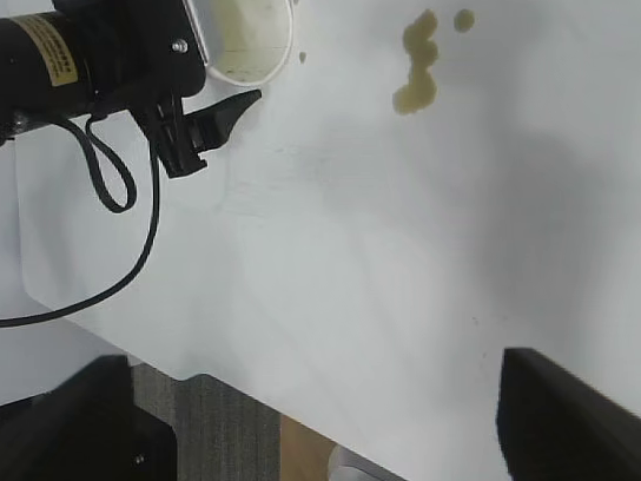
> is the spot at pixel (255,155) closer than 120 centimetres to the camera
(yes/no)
yes
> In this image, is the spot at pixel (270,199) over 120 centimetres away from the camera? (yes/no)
no
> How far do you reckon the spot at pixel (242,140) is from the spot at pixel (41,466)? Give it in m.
0.424 metres
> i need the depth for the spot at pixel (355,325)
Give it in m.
0.433 metres
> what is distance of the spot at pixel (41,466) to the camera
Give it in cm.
8.3 centimetres
